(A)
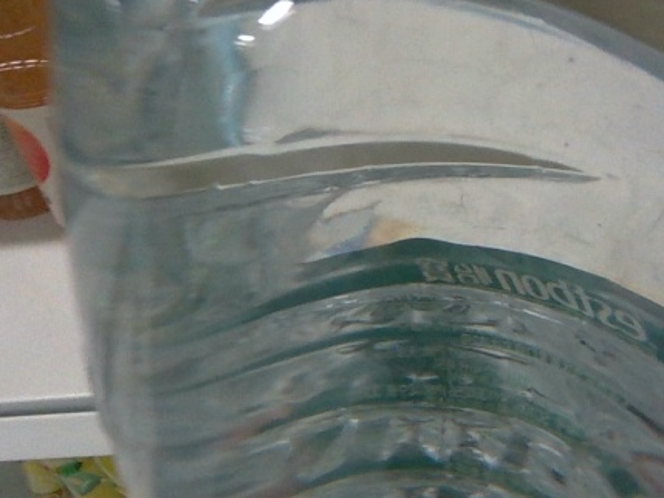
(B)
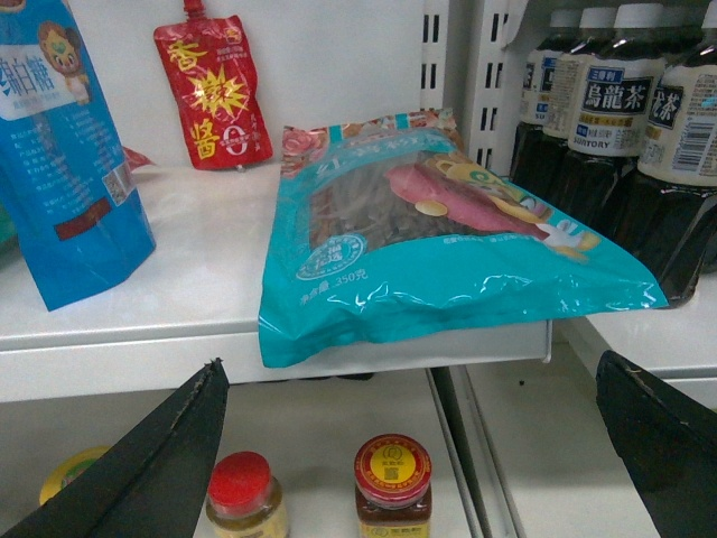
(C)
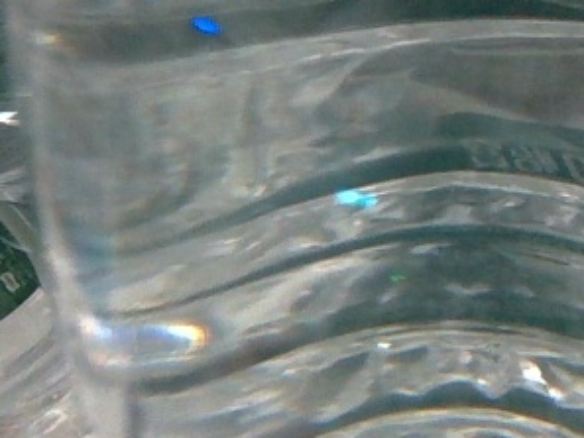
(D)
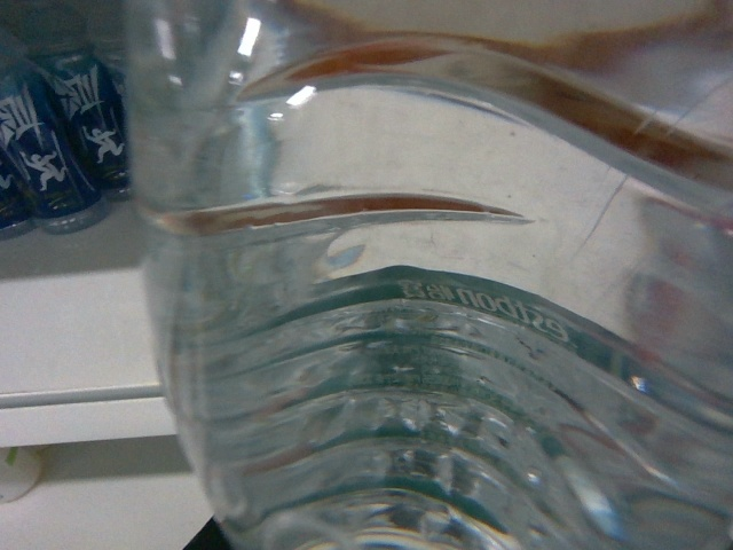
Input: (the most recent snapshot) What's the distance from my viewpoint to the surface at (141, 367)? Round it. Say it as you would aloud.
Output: thirty centimetres
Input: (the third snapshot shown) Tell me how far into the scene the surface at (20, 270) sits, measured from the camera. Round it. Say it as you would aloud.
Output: seventeen centimetres
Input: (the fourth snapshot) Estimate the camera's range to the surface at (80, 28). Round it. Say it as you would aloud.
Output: forty-one centimetres
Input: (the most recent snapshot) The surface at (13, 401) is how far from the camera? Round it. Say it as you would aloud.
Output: twenty-nine centimetres
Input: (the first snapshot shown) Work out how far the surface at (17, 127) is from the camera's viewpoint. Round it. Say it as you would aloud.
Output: thirty-seven centimetres
